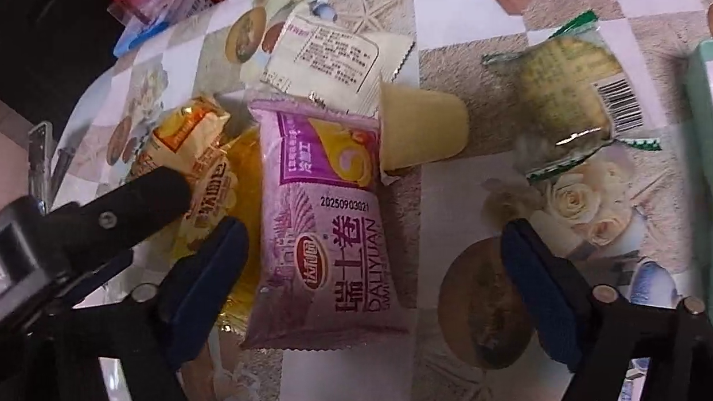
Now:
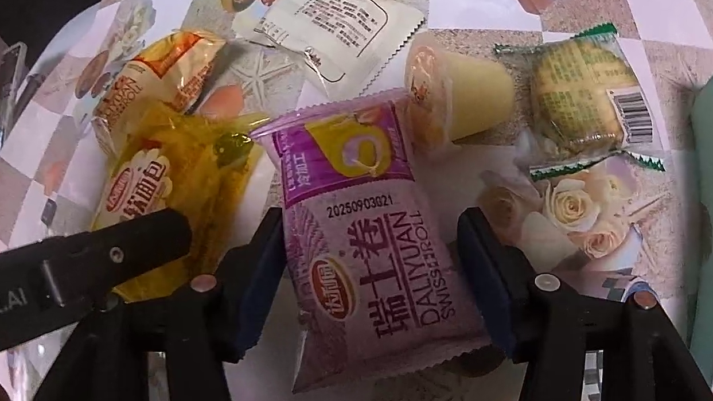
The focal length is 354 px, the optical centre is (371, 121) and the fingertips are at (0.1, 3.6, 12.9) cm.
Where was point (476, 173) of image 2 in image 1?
[479, 183]
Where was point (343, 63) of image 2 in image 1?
[345, 102]
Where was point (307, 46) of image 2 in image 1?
[310, 90]
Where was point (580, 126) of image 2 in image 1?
[566, 125]
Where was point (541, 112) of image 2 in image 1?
[530, 117]
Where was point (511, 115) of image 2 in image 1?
[505, 122]
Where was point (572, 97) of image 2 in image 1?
[556, 97]
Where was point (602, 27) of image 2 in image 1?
[582, 16]
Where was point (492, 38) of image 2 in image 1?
[479, 49]
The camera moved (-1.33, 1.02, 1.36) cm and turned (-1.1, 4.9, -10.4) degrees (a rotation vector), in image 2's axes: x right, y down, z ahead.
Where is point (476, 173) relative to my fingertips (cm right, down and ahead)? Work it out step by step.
In image 1: (479, 183)
Lens distortion: small
With the camera's turn undone = (479, 183) rotated by (1.1, -4.9, 10.4) degrees = (435, 190)
Shift in x = 435 - 476 = -41 px
Pixels from centre = 435 - 371 = 64 px
Depth = (focal length * move right - pixels from centre * move ahead) / shift = (354 * (-1.33) - 64 * 1.36) / (-41) = (-470.82 - 87.04) / (-41) = -557.86 / (-41) = 13.6 cm
Right of the camera ≈ 4.2 cm
Down from the camera ≈ 2.1 cm
Offset = (right, down, depth) - fingertips = (4.2, 2.1, 13.6) - (0.1, 3.6, 12.9) = (4.1, -1.5, 0.7) cm
Would the fingertips close on that exact spot? maybe
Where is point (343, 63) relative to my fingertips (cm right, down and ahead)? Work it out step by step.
In image 1: (345, 102)
Lens distortion: small
With the camera's turn undone = (345, 102) rotated by (1.1, -4.9, 10.4) degrees = (319, 88)
Shift in y = 88 - 63 = 25 px
Pixels from centre = 88 - 121 = -33 px
Depth = (focal length * move down - pixels from centre * move ahead) / shift = (354 * 1.02 - (-33) * 1.36) / 25 = (361.08 - (-44.88)) / 25 = 405.96 / 25 = 16.2 cm
Right of the camera = (x - centre x) * depth / focal length = (343 - 371) * 16.2 / 354 = -1.3 cm
Down from the camera = (y - centre y) * depth / focal length = (63 - 121) * 16.2 / 354 = -2.7 cm
Offset = (right, down, depth) - fingertips = (-1.3, -2.7, 16.2) - (0.1, 3.6, 12.9) = (-1.4, -6.3, 3.3) cm
Would the fingertips close on that exact spot? no
